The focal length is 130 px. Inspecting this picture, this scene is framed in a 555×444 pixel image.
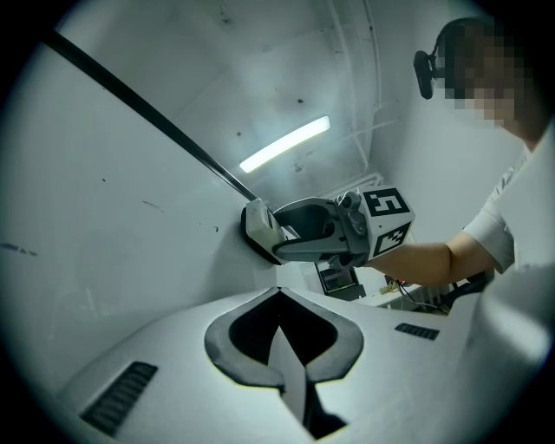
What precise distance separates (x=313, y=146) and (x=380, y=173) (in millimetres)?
2078

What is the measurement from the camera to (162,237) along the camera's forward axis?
2.68 inches

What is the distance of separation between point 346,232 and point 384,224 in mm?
51

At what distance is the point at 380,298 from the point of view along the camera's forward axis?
1628 millimetres

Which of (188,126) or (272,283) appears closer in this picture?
(272,283)

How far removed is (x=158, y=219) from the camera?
2.70 inches

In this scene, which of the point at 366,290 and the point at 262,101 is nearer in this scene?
the point at 262,101

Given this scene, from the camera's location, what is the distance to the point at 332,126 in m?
1.99

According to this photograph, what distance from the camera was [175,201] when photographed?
3.40 inches

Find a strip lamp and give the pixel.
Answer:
(285, 143)

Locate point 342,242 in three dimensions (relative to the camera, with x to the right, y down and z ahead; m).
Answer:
(0.086, 0.027, 0.163)

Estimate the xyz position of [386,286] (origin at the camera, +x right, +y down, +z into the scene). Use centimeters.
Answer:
(200.0, 119.2, 186.3)

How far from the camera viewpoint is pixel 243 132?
1.91 m

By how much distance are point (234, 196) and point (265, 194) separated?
273.3cm

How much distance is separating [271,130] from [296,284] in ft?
7.99

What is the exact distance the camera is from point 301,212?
0.717 feet

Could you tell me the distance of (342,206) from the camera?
18.7 cm

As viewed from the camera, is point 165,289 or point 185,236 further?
point 185,236
